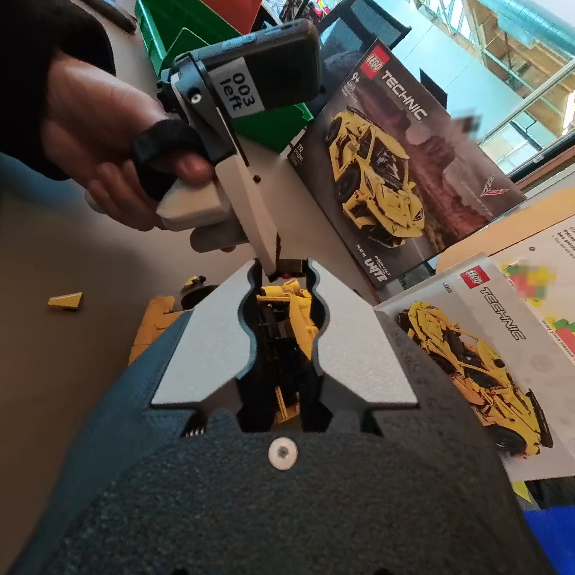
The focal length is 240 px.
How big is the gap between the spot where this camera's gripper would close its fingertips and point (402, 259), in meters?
0.385

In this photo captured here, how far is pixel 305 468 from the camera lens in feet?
0.156

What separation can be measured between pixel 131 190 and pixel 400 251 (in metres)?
0.440

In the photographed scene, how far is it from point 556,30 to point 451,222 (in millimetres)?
4565

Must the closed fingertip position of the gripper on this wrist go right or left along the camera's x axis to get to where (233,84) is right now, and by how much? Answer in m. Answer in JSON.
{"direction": "left", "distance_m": 0.040}

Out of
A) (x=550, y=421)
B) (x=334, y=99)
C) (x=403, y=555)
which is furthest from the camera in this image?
(x=334, y=99)

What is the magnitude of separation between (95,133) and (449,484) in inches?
9.42

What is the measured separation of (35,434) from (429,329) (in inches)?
16.49

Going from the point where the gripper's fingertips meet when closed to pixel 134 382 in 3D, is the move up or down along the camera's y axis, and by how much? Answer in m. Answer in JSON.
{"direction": "down", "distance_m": 0.042}

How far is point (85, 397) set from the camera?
0.511 feet

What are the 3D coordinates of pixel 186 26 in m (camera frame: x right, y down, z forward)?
(-0.195, -0.502, 0.464)

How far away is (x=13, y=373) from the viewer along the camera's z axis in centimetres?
14.3

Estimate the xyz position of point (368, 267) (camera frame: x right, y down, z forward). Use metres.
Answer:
(0.170, -0.042, 0.504)

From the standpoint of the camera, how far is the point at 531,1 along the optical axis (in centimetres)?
279.4

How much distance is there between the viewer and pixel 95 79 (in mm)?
145

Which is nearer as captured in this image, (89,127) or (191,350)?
(191,350)

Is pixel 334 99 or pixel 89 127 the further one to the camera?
pixel 334 99

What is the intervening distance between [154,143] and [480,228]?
1.525 ft

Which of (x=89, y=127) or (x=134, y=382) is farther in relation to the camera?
(x=89, y=127)

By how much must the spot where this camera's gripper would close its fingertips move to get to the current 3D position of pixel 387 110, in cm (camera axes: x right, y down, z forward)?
(18.4, -30.8, 29.0)

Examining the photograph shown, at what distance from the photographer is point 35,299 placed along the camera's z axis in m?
0.166

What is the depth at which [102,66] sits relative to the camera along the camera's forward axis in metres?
0.181

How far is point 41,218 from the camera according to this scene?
0.194 metres

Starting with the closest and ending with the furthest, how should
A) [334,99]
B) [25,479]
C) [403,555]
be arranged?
[403,555]
[25,479]
[334,99]

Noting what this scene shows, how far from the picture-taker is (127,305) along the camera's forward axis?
7.89 inches

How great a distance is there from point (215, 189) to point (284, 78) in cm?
11.8

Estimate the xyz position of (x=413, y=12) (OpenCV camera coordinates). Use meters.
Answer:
(1.954, -4.284, 3.753)
